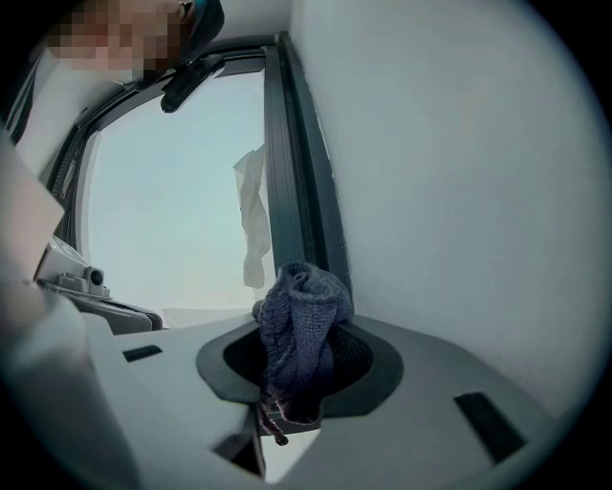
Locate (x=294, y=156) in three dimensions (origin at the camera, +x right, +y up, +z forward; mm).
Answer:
(-12, 95, 148)

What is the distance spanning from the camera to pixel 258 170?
9.42 inches

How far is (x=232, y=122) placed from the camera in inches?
11.53

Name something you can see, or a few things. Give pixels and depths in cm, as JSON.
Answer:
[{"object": "cloth", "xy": [301, 330], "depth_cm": 7.3}]

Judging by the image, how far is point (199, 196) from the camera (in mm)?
284

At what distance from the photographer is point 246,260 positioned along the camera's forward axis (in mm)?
219

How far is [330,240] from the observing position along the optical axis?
11.7 cm

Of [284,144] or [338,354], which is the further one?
[284,144]

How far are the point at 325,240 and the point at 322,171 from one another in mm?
63

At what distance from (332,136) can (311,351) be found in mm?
175

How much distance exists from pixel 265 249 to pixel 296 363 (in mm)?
189

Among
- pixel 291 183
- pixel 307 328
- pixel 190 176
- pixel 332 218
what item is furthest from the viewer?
pixel 190 176

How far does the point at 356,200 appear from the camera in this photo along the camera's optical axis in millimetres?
105

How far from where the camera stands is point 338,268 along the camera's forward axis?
115mm

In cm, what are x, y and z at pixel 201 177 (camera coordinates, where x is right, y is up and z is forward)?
(-24.4, 15.0, 28.3)

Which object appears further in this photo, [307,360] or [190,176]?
[190,176]

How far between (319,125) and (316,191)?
0.082m

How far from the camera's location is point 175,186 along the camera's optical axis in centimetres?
27.1
